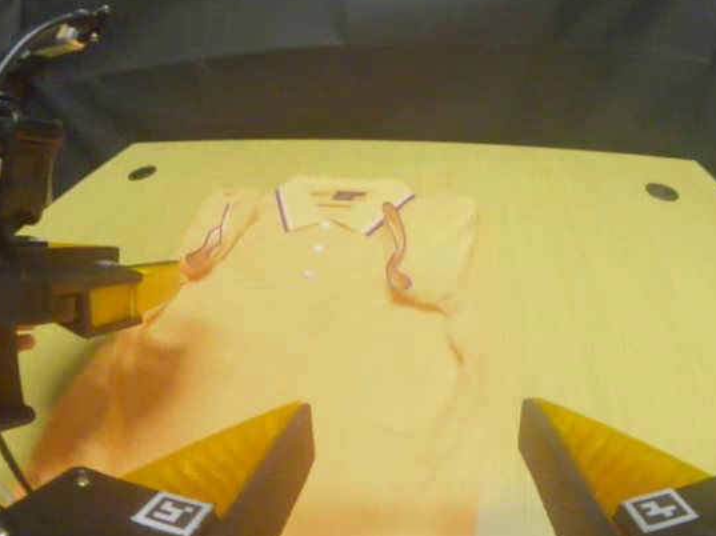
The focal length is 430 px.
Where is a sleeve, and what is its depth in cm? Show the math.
Position in the image: (430, 230)
Opposite edges: (386, 246), (472, 252)
Size in pixels = √((472 − 386)² + (252 − 246)²) = 86 px
True size ≈ 9.0 cm
Distance from the camera = focal length × true size / size in pixels = 430 × 9.0 / 86 = 45.0 cm
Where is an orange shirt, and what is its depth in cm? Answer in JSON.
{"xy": [316, 316], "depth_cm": 36.3}
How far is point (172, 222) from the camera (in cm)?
49.0
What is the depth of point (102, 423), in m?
0.228
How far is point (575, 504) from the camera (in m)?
0.079
